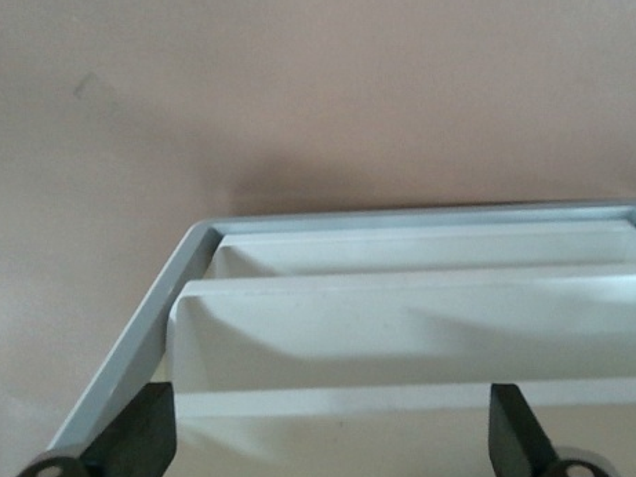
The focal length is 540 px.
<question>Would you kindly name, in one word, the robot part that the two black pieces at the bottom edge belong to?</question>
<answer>Gripper</answer>
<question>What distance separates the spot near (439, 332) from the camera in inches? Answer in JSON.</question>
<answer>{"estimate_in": 10.5}</answer>
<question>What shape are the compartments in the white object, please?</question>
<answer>Long and rectangular</answer>
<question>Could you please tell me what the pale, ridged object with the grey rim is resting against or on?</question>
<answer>A plain brownish surface</answer>
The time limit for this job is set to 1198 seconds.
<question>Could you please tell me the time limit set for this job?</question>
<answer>1198 seconds</answer>
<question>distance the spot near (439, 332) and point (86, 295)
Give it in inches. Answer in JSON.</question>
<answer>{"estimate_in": 10.4}</answer>
